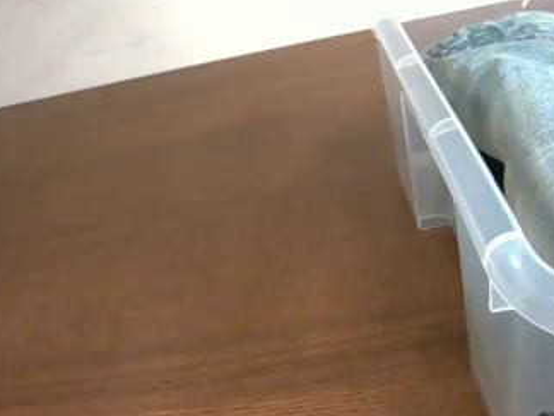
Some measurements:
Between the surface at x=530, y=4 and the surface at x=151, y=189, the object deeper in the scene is the surface at x=530, y=4.
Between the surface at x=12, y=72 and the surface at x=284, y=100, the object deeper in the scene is the surface at x=12, y=72.
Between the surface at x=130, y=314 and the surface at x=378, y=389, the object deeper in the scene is the surface at x=130, y=314.
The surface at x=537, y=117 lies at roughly 22.8 centimetres from the camera.
